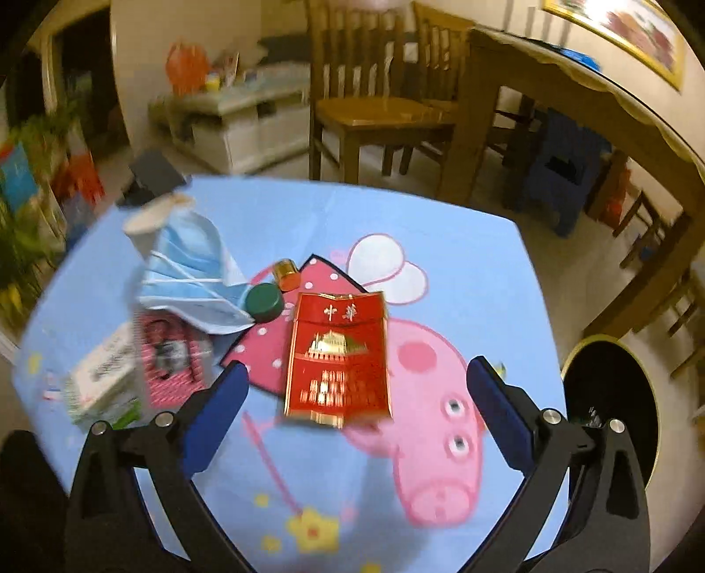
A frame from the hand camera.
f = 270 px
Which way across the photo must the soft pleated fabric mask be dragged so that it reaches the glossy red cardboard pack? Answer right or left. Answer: right
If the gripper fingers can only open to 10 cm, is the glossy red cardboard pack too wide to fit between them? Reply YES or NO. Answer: NO
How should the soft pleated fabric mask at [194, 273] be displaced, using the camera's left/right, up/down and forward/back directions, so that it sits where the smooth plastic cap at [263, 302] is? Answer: right by 3.3 cm, down by 2.1 cm, forward by 4.6 cm
